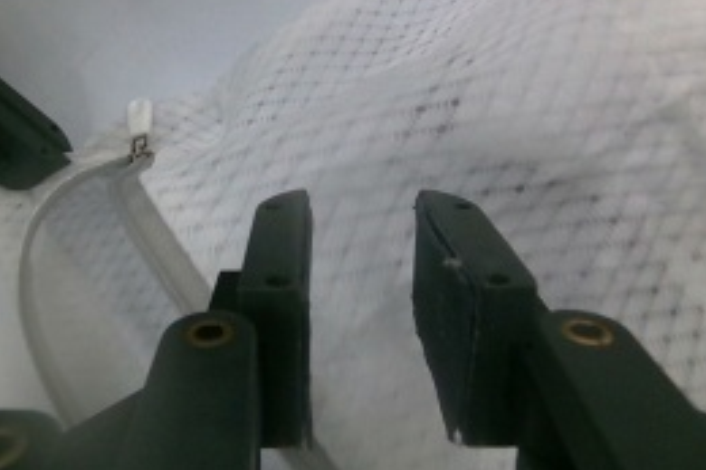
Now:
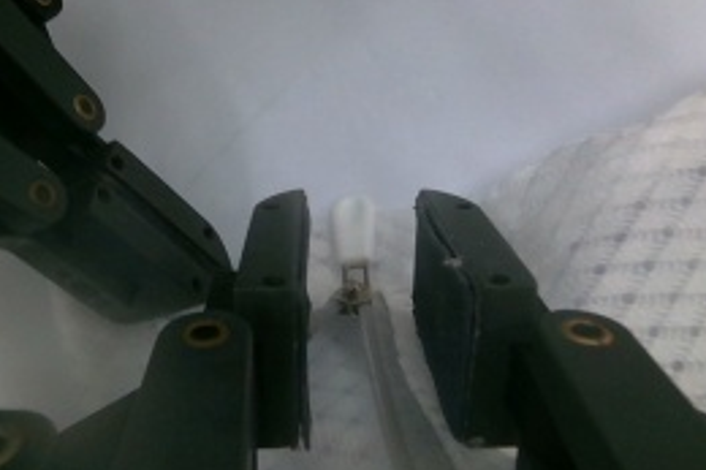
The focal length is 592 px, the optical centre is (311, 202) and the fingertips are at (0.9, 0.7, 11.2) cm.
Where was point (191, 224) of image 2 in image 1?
[41, 121]
